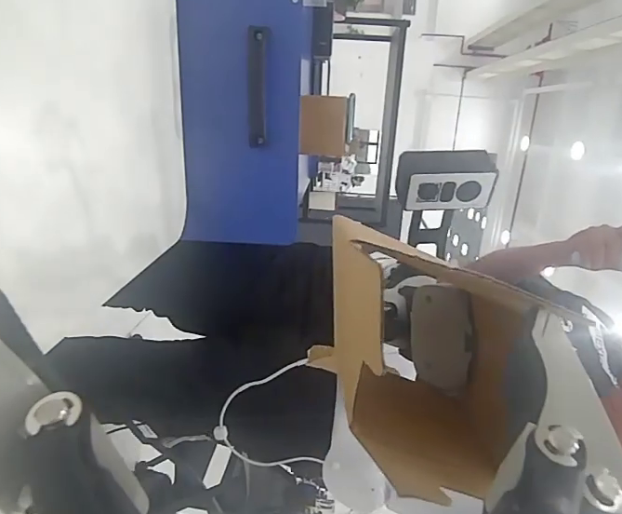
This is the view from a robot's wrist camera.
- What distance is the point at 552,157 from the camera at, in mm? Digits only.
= 7323
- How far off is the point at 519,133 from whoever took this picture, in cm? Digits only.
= 749.3
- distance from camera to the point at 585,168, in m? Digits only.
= 6.717
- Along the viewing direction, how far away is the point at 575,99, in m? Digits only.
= 6.928
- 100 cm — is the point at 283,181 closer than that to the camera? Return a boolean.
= true
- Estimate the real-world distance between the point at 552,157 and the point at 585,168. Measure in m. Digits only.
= 0.692
